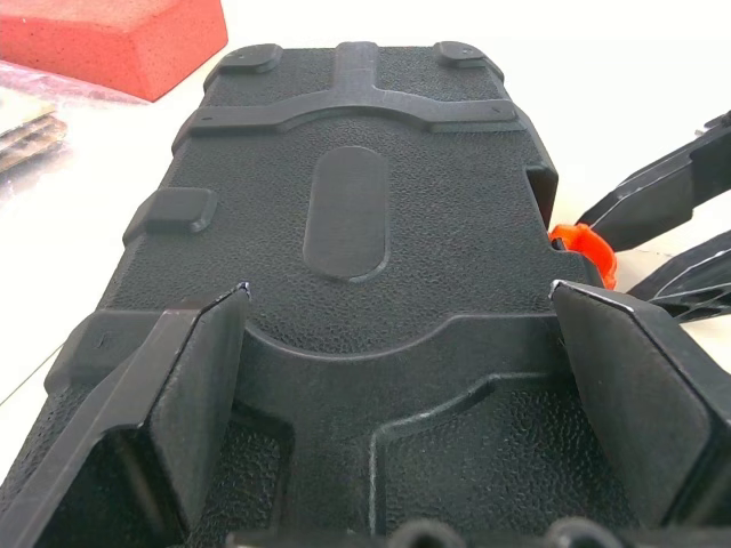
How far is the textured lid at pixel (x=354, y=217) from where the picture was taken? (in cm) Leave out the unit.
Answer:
12.2
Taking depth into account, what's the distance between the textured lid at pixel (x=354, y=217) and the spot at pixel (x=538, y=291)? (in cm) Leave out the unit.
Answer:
5.1
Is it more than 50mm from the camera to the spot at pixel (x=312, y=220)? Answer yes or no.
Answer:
Yes.
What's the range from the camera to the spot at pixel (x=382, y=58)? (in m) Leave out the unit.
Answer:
0.177
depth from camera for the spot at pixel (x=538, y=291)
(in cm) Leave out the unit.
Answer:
10.5
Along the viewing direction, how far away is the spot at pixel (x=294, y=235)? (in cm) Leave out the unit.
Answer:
12.0
